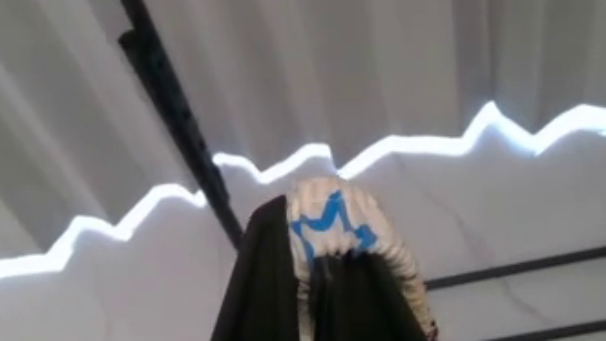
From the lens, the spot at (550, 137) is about 133.6 cm away.
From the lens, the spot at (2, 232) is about 138.3 cm away.
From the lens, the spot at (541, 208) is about 123.8 cm away.
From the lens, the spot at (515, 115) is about 135.2 cm away.
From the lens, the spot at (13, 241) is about 139.2 cm away.
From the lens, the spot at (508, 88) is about 131.2 cm away.
